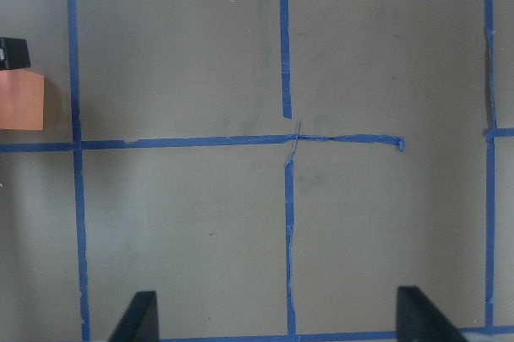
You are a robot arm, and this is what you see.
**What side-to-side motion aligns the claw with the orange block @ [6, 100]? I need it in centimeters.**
left 25.3 centimeters

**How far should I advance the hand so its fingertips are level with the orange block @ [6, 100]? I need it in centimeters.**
23.9 centimeters

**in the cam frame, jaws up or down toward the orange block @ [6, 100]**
up

